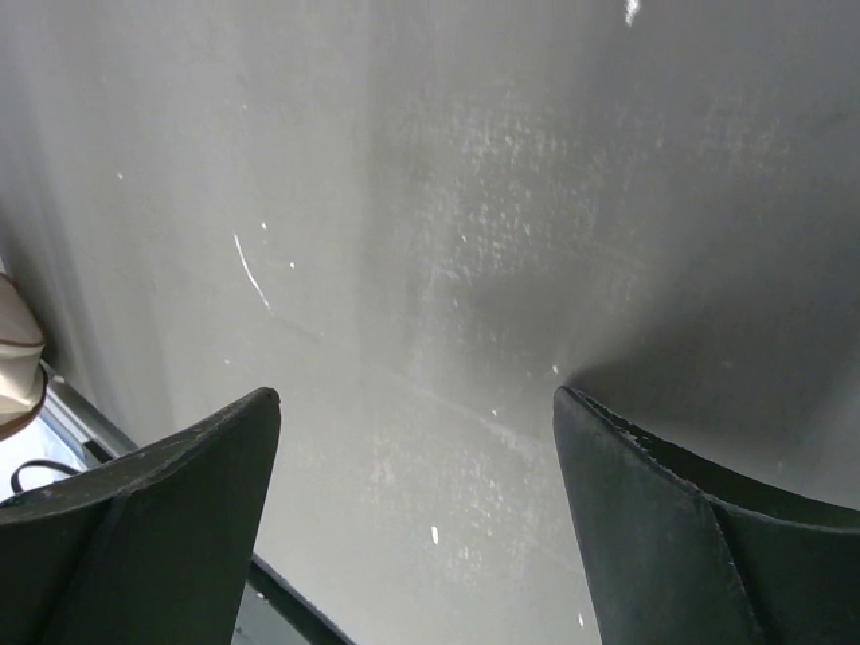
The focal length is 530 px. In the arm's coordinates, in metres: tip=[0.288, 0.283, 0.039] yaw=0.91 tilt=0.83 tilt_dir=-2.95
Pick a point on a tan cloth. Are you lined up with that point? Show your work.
Tan cloth: pixel (22, 339)
Spot straight below the gripper: (471, 367)
Error right in the image ≈ -0.434 m
Error up in the image ≈ -0.100 m (measured in the arm's xy plane; from this camera angle, the point appears above the landing spot)
Image right, in the arm's axes = (cos(yaw), sin(yaw)) = (cos(0.91), sin(0.91)) = (0.614, 0.790)
Image up, in the arm's axes = (-sin(yaw), cos(yaw)) = (-0.790, 0.614)
Move = error right · image right + error up · image up = -0.434 · (0.614, 0.790) + (-0.100) · (-0.790, 0.614) = (-0.187, -0.404) m
Goal = tip + move = (0.288, 0.283) + (-0.187, -0.404) = (0.101, -0.121) m
Distance to move = √((-0.187)² + (-0.404)²) = 0.445 m
Lined up (within 0.02 m)? 0.445 ≥ 0.02, so no
